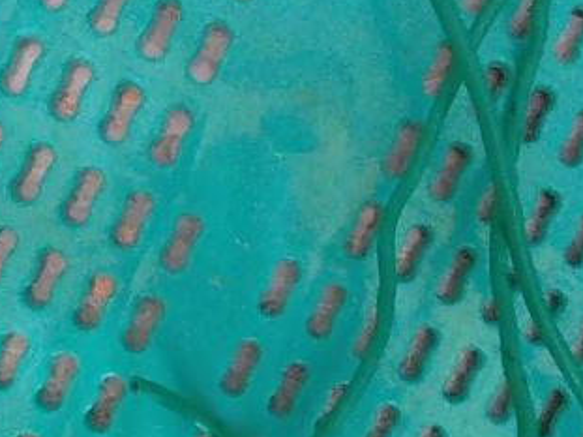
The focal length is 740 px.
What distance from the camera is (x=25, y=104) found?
0.391 ft

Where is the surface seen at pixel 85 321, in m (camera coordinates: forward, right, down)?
(0.122, -0.035, 0.018)

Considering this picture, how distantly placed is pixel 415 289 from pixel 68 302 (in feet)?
0.193

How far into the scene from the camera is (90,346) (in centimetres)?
12.1

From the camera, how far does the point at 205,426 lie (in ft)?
0.400

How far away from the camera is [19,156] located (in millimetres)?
119

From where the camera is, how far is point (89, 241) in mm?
121

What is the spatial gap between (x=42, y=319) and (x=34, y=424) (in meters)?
0.018

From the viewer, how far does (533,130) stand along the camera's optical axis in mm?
131

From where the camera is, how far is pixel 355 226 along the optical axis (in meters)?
0.126

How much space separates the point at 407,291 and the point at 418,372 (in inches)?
0.57

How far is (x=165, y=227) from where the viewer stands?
12.2 centimetres

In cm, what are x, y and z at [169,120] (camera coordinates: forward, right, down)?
(12.3, -2.0, -1.6)

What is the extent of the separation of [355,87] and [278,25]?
0.053 feet

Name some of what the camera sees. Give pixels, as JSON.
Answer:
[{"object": "green cable", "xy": [507, 190]}]
